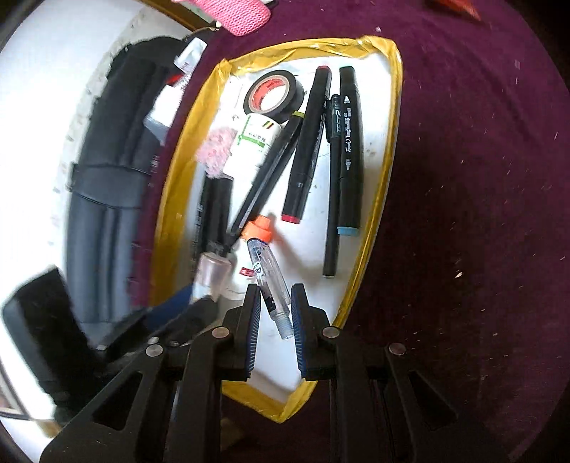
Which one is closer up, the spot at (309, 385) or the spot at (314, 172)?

the spot at (309, 385)

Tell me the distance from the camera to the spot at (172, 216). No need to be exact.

0.20 m

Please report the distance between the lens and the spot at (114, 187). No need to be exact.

0.81 m

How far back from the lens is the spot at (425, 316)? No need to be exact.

0.11 m

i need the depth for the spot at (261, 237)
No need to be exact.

0.16 m

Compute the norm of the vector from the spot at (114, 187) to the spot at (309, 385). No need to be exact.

1.08 m

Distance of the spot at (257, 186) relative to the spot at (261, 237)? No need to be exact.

0.04 m

